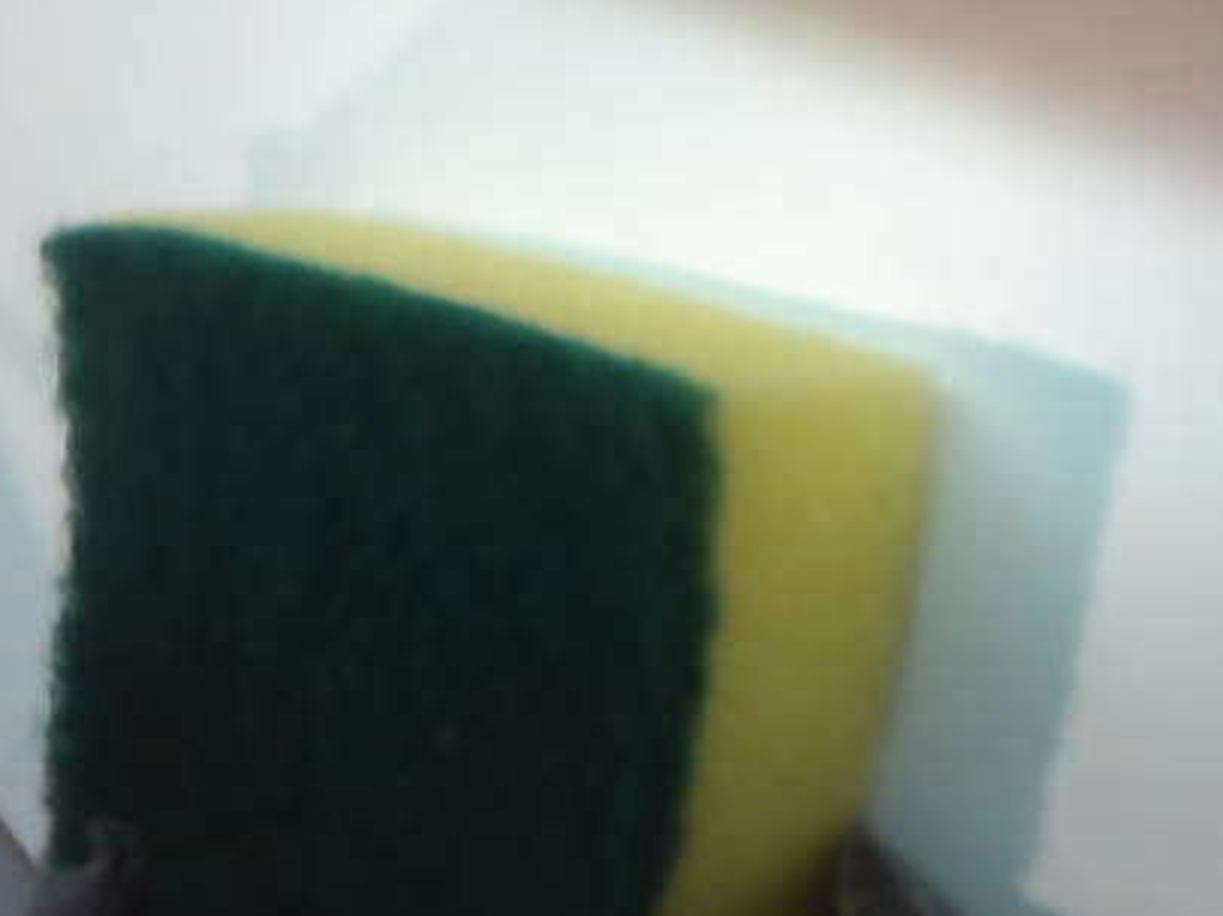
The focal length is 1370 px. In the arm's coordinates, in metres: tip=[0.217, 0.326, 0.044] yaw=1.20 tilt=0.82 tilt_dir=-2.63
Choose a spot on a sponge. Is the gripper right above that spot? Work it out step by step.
Sponge: pixel (468, 634)
Going straight down, the gripper lands at: (503, 857)
Error right in the image ≈ 0.003 m
Error up in the image ≈ 0.018 m
Image right, in the arm's axes = (cos(yaw), sin(yaw)) = (cos(1.20), sin(1.20)) = (0.362, 0.932)
Image up, in the arm's axes = (-sin(yaw), cos(yaw)) = (-0.932, 0.362)
Move = error right * image right + error up * image up = 0.003 * (0.362, 0.932) + 0.018 * (-0.932, 0.362) = (-0.016, 0.009) m
Goal = tip + move = (0.217, 0.326) + (-0.016, 0.009) = (0.201, 0.335) m
Distance to move = sqrt((-0.016)^2 + 0.009^2) = 0.018 m
Lined up (within 0.02 m)? 0.018 < 0.02, so yes
